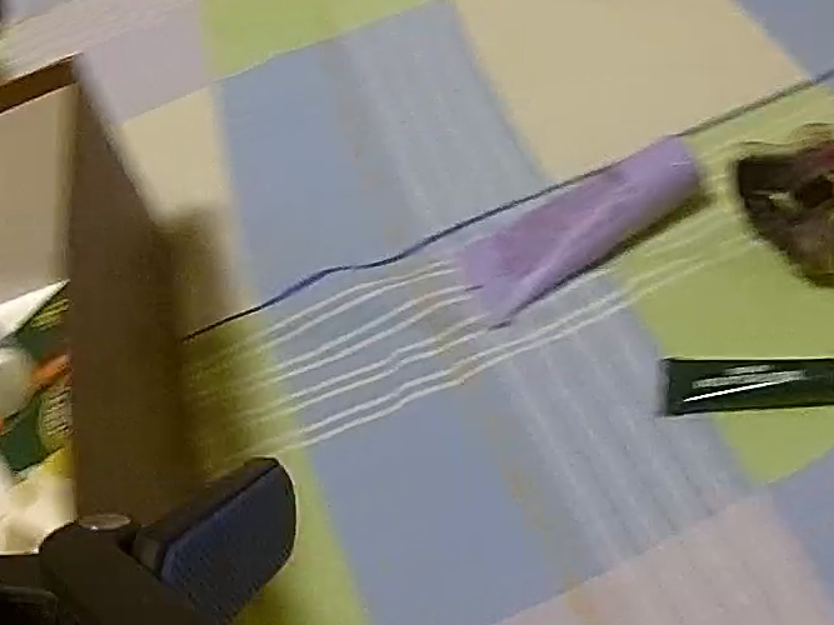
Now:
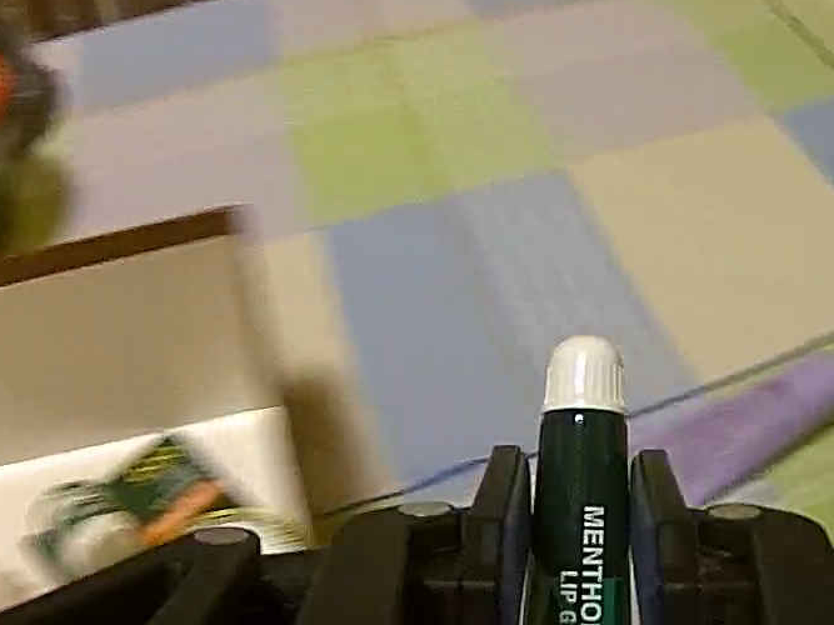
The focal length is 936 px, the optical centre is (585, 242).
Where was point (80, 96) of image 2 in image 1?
[22, 5]
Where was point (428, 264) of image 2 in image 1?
[307, 100]
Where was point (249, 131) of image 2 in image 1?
[163, 8]
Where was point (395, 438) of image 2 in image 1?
[257, 260]
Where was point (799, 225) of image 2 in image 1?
[678, 25]
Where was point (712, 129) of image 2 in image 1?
out of view
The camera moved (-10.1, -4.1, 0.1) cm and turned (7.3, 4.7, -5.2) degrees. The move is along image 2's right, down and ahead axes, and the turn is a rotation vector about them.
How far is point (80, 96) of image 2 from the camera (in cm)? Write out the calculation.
In image 1: (22, 5)
Lens distortion: too large to triangulate
Depth ≈ 56.4 cm
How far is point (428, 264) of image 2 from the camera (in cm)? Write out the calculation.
In image 1: (307, 100)
Lens distortion: too large to triangulate
Depth ≈ 46.9 cm
